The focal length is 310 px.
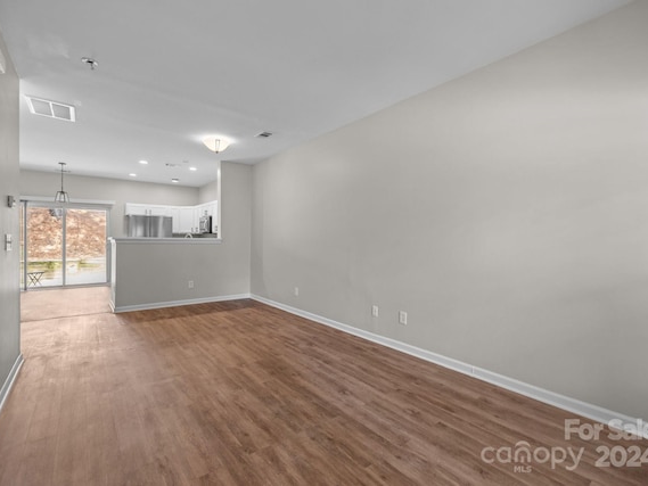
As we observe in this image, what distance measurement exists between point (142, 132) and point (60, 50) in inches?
75.7

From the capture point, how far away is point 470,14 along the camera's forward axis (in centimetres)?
213

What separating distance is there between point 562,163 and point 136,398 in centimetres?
367

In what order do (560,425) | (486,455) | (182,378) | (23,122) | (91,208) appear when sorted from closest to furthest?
(486,455) → (560,425) → (182,378) → (23,122) → (91,208)

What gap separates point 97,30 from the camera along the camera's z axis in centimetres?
225

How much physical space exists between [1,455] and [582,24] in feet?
15.1

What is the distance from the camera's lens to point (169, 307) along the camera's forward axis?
533 centimetres

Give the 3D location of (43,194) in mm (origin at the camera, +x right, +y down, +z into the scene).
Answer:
(-6364, -1109, 6794)

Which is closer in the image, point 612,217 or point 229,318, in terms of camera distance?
point 612,217

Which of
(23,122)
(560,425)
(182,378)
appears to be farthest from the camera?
(23,122)

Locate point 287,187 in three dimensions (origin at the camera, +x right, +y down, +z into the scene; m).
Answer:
(-0.64, -0.96, 5.28)

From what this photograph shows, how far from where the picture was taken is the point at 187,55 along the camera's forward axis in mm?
2580

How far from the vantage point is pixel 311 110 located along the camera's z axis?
3710 millimetres

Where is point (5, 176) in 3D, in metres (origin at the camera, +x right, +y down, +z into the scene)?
(-2.42, -0.50, 2.27)

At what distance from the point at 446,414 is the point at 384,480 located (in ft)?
2.74

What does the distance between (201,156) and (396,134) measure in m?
3.81

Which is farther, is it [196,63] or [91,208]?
[91,208]

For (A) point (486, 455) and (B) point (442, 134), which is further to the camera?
(B) point (442, 134)

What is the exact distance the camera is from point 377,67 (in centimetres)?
278

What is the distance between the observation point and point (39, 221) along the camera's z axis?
684cm

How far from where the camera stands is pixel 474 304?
282 cm

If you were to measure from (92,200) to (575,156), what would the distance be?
29.6 ft

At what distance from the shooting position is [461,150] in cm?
291
